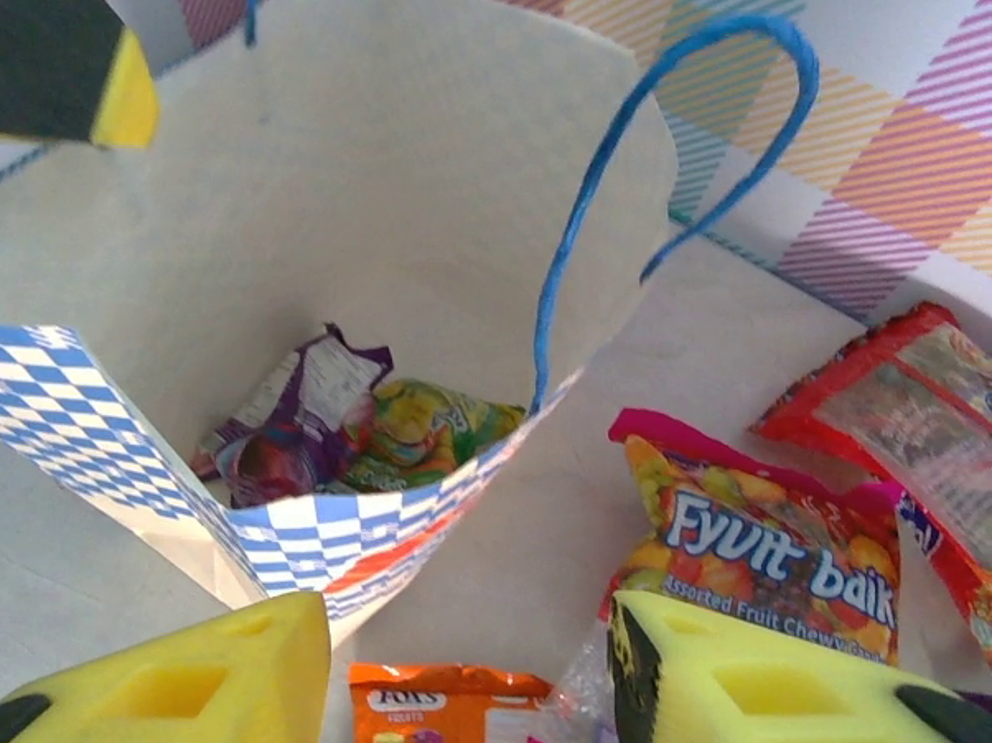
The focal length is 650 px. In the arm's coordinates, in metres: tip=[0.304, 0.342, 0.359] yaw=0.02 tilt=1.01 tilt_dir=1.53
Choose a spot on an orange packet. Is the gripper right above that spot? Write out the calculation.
Orange packet: pixel (425, 717)
Spot straight below the gripper: (418, 734)
Error right in the picture ~ 0.004 m
Error up in the picture ~ 0.009 m
Picture right, in the arm's axes = (cos(yaw), sin(yaw)) = (cos(0.02), sin(0.02)) = (1.000, 0.020)
Picture up, in the arm's axes = (-sin(yaw), cos(yaw)) = (-0.020, 1.000)
Move = error right * picture right + error up * picture up = 0.004 * (1.000, 0.020) + 0.009 * (-0.020, 1.000) = (0.004, 0.009) m
Goal = tip + move = (0.304, 0.342) + (0.004, 0.009) = (0.308, 0.351) m
Length of the move = sqrt(0.004**2 + 0.009**2) = 0.010 m
Lined up (within 0.02 m)? 0.010 < 0.02, so yes
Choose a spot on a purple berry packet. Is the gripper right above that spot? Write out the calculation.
Purple berry packet: pixel (297, 432)
Spot straight below the gripper: (418, 734)
Error right in the picture ~ -0.081 m
Error up in the picture ~ 0.167 m
Picture right, in the arm's axes = (cos(yaw), sin(yaw)) = (cos(0.02), sin(0.02)) = (1.000, 0.020)
Picture up, in the arm's axes = (-sin(yaw), cos(yaw)) = (-0.020, 1.000)
Move = error right * picture right + error up * picture up = -0.081 * (1.000, 0.020) + 0.167 * (-0.020, 1.000) = (-0.084, 0.165) m
Goal = tip + move = (0.304, 0.342) + (-0.084, 0.165) = (0.220, 0.507) m
Length of the move = sqrt((-0.084)**2 + 0.165**2) = 0.185 m
Lined up (within 0.02 m)? 0.185 >= 0.02, so no
